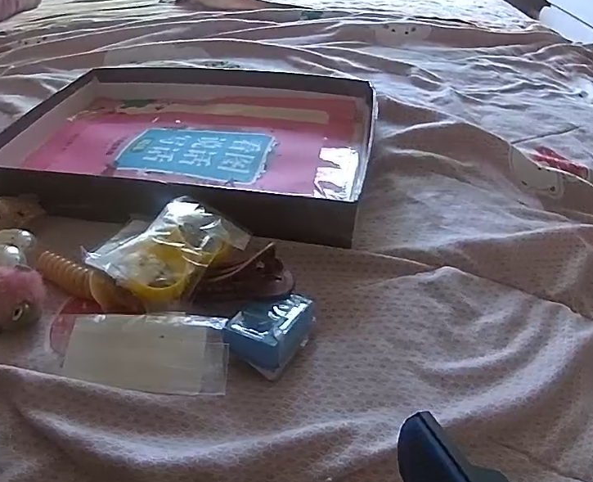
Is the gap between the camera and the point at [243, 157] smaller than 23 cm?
no
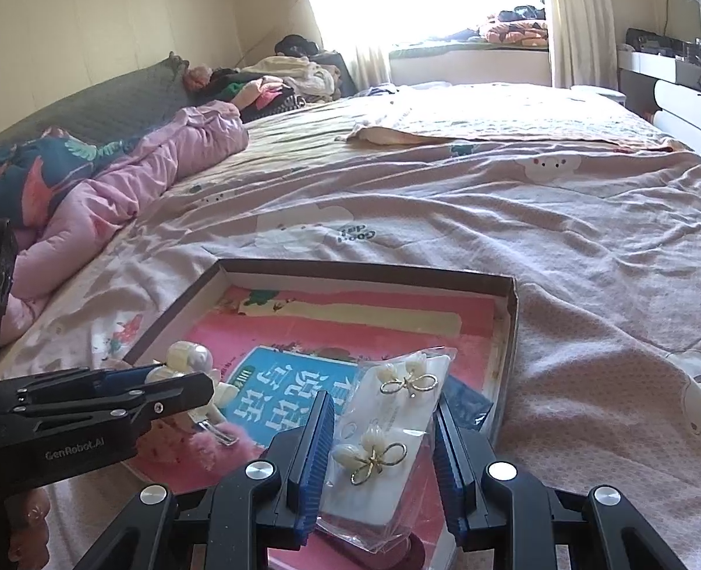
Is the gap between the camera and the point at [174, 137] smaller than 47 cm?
no
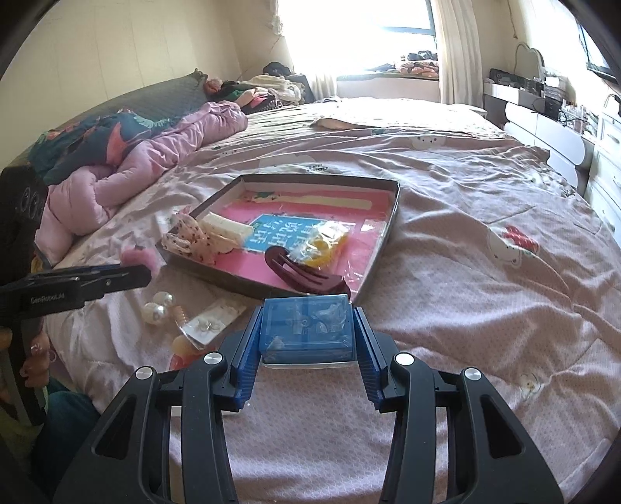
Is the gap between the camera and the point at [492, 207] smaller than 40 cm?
yes
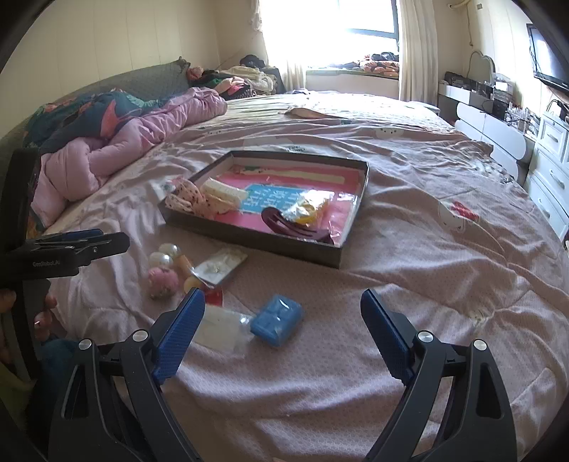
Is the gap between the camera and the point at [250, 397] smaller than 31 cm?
yes
